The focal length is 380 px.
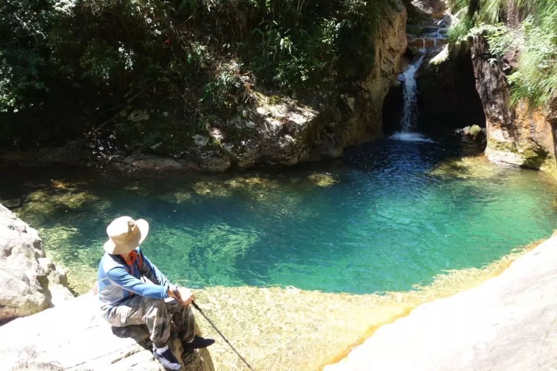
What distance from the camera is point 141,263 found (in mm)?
3994

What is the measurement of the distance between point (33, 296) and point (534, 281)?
611 cm

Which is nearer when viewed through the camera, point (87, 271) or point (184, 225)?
point (87, 271)

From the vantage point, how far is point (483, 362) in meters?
3.73

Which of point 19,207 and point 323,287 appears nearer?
point 323,287

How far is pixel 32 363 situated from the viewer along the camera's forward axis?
350 cm

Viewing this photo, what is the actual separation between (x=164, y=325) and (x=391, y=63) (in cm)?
1475

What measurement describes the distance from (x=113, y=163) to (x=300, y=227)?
6.84m

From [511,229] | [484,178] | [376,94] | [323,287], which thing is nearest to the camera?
[323,287]

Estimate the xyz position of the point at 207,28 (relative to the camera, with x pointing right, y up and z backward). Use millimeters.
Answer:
(-2379, 5286, -12641)

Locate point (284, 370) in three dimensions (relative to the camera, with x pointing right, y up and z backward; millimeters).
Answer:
(82, -2340, -4770)

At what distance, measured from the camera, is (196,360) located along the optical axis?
3.93 m

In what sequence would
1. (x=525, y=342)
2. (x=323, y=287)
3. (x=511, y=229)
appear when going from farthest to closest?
1. (x=511, y=229)
2. (x=323, y=287)
3. (x=525, y=342)

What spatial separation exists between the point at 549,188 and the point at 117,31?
13527mm

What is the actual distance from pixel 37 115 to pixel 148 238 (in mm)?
7300

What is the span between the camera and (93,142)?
483 inches

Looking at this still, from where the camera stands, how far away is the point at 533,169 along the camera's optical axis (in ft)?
38.8

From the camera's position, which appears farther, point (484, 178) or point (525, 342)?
point (484, 178)

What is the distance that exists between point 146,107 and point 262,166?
14.5 feet

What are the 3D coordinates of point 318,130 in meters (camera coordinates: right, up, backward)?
(1.40, 1.91, -13.07)

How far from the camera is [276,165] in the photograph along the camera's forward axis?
481 inches

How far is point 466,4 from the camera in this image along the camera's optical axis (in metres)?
12.5

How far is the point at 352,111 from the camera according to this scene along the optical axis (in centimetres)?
1481
